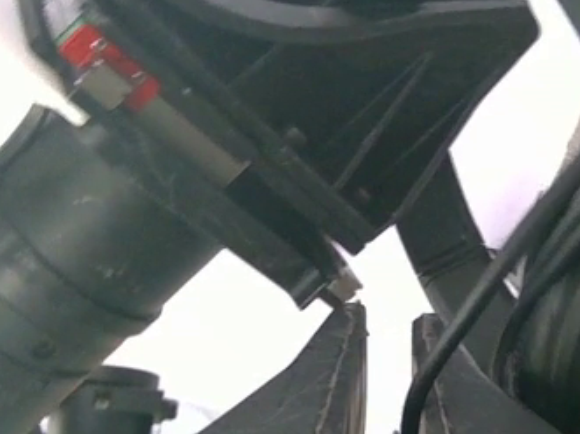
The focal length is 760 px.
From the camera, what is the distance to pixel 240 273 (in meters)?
0.799

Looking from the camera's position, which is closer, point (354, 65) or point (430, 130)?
point (354, 65)

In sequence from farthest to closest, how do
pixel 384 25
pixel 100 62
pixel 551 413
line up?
pixel 384 25 → pixel 100 62 → pixel 551 413

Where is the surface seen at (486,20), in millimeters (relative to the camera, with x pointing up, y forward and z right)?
(53, 199, 53)

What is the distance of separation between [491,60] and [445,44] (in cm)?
1.7

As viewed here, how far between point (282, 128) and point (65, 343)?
76mm

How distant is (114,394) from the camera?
1.581 ft

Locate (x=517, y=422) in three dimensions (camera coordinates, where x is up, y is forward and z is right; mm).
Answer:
(-24, 86, 27)

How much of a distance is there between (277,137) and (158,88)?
3.2cm

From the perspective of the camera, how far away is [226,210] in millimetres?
176

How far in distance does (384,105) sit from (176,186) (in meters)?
0.061

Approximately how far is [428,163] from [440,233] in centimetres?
3.1

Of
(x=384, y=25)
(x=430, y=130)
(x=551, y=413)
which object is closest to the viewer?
(x=551, y=413)

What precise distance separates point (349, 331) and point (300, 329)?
0.716 m

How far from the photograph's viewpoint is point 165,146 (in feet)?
0.544

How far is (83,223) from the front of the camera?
0.185 metres

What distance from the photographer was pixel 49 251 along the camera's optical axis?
7.36 inches

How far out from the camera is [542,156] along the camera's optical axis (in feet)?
2.574

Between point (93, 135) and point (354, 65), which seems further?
point (354, 65)

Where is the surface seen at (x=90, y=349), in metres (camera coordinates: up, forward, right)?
(-0.034, 0.202, -0.050)

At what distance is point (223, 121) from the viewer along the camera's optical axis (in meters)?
0.169

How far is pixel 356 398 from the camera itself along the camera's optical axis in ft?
0.390

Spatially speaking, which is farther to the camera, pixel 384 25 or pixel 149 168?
pixel 384 25
